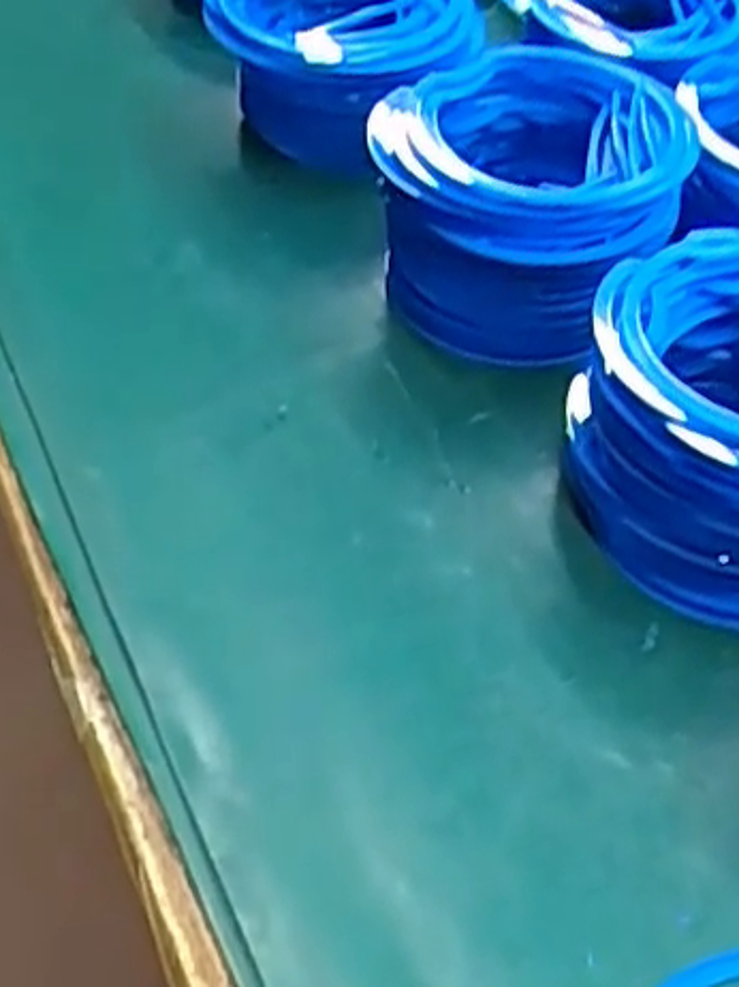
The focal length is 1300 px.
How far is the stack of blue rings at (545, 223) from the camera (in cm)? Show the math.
Edges: (366, 150), (697, 150)
Real span ≈ 11.8 cm
Apparent span = 697 - 366 = 331 px
Distance from the camera = focal length * real span / apparent span = 1300 * 11.8 / 331 = 46.3 cm
